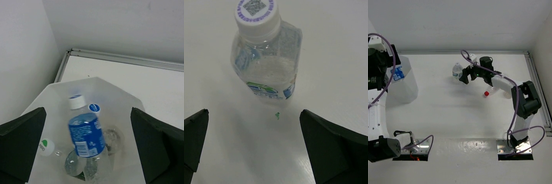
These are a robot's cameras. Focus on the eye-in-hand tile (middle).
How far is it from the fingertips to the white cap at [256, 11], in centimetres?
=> 8.9 cm
